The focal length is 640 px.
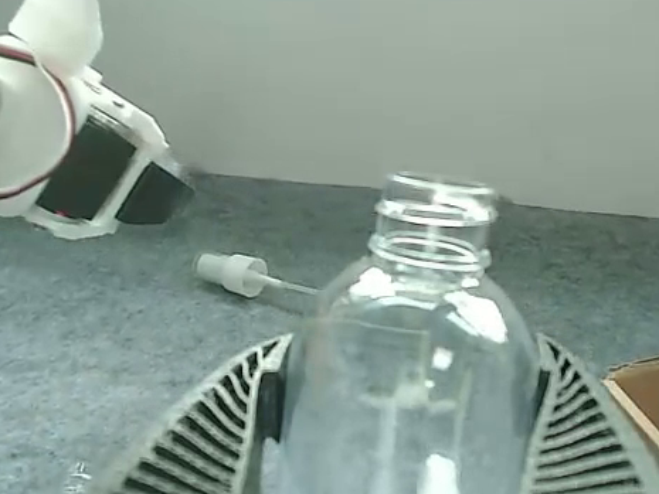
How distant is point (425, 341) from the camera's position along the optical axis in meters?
0.124

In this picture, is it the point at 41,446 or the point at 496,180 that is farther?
the point at 496,180

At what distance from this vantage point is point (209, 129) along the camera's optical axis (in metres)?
0.513

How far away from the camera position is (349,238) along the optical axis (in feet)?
1.414

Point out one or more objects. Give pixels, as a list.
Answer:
- clear open-necked bottle (408, 313)

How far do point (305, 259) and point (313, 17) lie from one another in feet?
0.563

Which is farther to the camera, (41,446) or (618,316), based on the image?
(618,316)

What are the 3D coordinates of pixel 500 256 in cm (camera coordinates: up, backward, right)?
(-0.6, -40.3, 11.0)

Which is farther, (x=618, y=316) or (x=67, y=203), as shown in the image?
(x=618, y=316)

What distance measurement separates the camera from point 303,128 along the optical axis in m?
0.488

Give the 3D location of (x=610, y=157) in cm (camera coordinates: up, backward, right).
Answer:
(6.2, -43.1, 19.5)

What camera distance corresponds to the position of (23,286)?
0.396 meters

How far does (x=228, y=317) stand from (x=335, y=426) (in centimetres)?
23.8

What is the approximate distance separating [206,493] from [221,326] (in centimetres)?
25.2

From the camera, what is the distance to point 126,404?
0.307 metres

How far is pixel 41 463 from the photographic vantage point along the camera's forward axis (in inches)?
11.03

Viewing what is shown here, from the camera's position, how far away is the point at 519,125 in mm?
438

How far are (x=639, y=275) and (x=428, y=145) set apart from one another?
171 mm
